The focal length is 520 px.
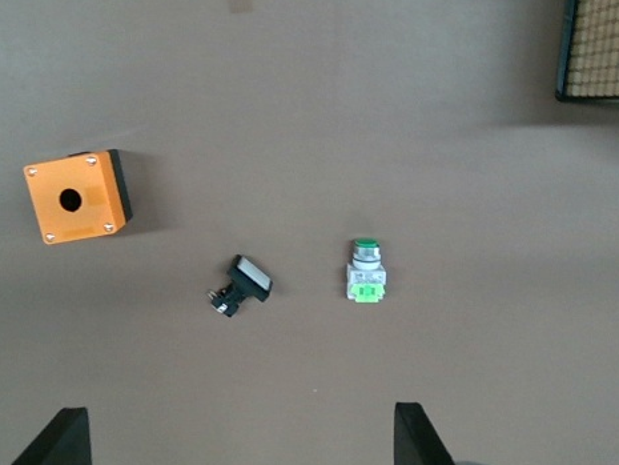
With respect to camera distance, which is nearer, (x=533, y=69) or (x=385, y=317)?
(x=533, y=69)

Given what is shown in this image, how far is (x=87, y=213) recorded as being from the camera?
472 mm

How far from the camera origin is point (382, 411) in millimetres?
617

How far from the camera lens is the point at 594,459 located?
65.3 centimetres

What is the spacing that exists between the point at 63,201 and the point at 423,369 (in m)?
0.43

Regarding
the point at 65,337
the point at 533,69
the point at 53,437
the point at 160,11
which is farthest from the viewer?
the point at 65,337

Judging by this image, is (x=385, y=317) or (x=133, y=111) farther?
(x=385, y=317)

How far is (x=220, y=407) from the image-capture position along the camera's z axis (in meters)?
0.60

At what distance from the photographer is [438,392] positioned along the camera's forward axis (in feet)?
2.02

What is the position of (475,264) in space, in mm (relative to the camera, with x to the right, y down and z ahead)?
(182, 35, 578)

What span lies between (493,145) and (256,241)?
268 millimetres

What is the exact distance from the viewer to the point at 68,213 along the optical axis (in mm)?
471

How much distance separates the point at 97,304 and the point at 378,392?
33.6 centimetres

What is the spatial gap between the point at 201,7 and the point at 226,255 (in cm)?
25.2

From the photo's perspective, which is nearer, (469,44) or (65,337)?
(469,44)

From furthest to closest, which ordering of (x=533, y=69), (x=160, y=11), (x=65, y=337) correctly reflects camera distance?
(x=65, y=337) > (x=533, y=69) > (x=160, y=11)

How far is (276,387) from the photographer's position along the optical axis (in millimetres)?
599

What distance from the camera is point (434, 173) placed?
1.804 feet

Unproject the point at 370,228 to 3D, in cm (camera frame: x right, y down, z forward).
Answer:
(6.5, -0.4, 56.0)

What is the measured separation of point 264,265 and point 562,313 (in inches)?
13.46

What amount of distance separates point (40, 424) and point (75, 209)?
11.40 inches

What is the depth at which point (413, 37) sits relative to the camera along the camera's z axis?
20.22 inches

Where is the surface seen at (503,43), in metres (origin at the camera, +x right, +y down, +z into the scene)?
(0.194, -0.189, 0.522)
